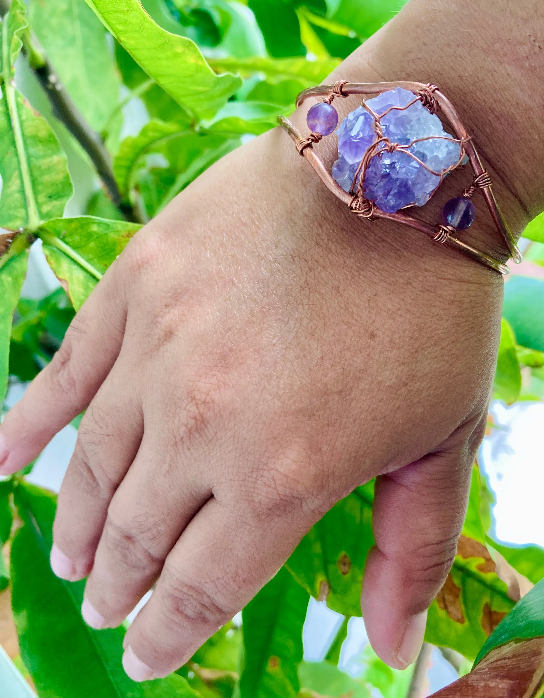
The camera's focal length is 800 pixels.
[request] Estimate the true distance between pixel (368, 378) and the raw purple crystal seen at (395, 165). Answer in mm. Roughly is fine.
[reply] Roughly 53 mm.
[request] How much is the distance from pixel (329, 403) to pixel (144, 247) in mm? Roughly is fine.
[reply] Best guess: 71 mm.
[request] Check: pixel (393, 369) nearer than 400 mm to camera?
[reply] Yes.
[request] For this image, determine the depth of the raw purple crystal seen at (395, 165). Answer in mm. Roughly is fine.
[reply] Depth: 193 mm.
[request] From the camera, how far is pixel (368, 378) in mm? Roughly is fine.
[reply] That's 202 mm.
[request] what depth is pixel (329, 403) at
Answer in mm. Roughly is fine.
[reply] It's roughly 202 mm from the lens.
